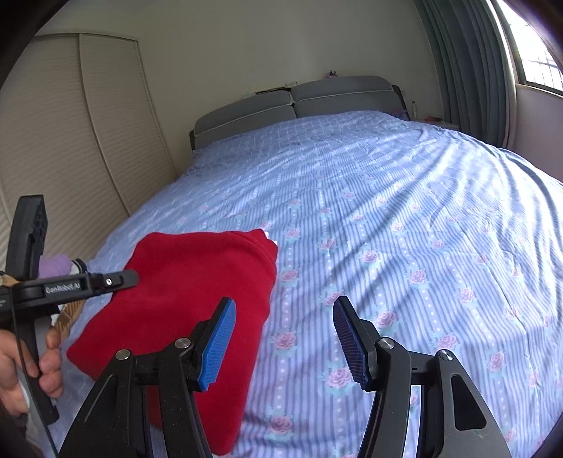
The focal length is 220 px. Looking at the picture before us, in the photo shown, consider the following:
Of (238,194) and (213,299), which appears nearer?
(213,299)

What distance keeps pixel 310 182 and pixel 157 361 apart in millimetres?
468

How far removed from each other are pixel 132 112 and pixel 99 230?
3.883 ft

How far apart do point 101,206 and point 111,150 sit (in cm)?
48.5

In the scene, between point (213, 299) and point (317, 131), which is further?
point (317, 131)

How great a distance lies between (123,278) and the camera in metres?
0.17

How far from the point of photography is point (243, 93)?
1.68 meters

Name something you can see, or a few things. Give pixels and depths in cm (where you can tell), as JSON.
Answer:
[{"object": "beige slatted wardrobe", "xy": [88, 123]}, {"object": "sheet", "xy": [405, 229], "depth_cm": 27.0}, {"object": "grey padded headboard", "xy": [292, 102], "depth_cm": 150.3}]

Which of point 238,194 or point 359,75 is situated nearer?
point 238,194

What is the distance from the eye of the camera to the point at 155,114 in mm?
1733

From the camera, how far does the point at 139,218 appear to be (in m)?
0.72

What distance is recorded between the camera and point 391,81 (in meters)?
1.47

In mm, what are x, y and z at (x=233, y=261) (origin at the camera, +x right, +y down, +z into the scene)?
(-48, 18, 203)

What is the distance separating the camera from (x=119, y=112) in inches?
48.25

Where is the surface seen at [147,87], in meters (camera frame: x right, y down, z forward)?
(-1.471, -1.662, 1.540)

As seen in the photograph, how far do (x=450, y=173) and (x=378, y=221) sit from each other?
0.934 ft

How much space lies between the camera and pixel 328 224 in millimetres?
327

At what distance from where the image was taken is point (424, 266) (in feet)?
0.71
